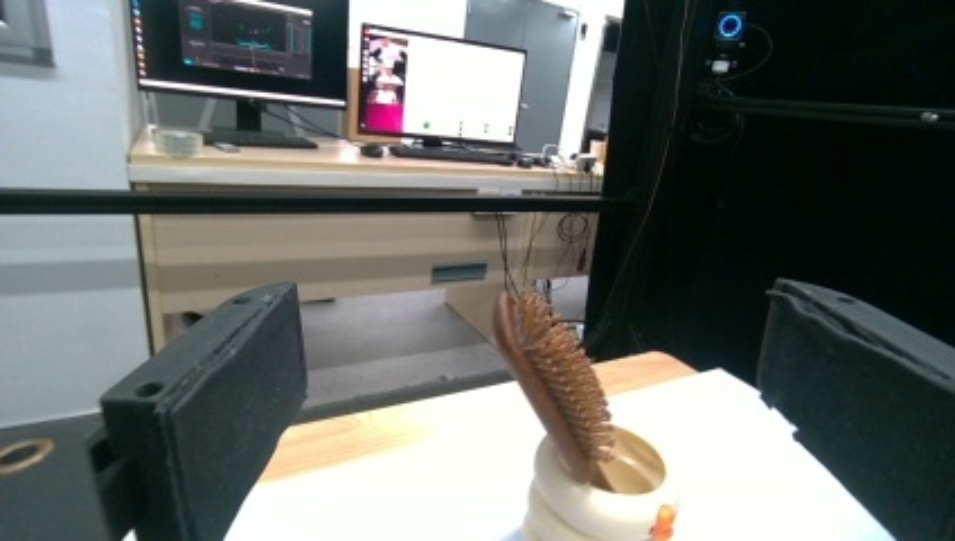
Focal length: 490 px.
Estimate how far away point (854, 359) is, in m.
0.07
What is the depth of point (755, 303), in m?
1.45
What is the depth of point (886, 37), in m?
1.08
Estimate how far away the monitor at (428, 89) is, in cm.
184.8
